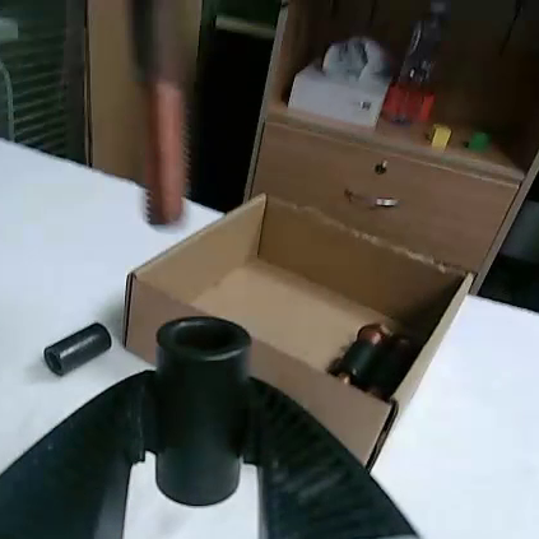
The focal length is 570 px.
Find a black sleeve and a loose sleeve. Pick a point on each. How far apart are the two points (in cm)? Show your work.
Black sleeve: pixel (203, 380), depth ≈ 12.0 cm
Loose sleeve: pixel (77, 348), depth ≈ 30.4 cm
Gap across the image ≈ 7.2 cm
Depth gap = 30.4 - 12.0 = 18.4 cm
Total distance = √(gap across the image² + depth gap²) = √(7.2² + 18.4²) = 19.8 cm
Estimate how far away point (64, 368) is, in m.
0.299
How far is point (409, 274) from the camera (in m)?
0.381
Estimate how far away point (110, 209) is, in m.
0.479
